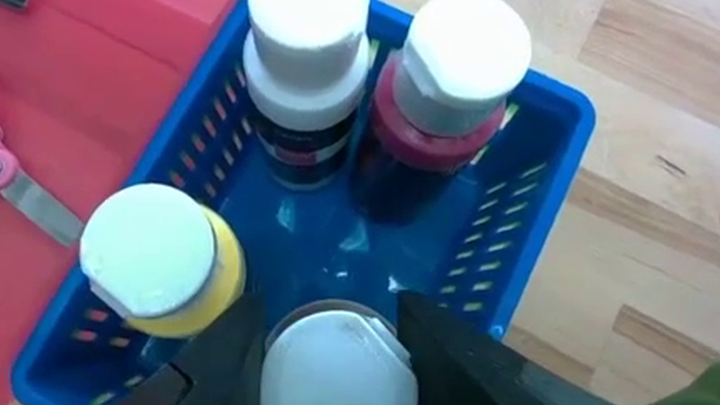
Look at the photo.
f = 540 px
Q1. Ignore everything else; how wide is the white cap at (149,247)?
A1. My estimate is 26 mm.

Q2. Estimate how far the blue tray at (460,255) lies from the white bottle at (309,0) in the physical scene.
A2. ~113 mm

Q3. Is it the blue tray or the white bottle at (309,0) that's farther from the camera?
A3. The blue tray, it's more distant.

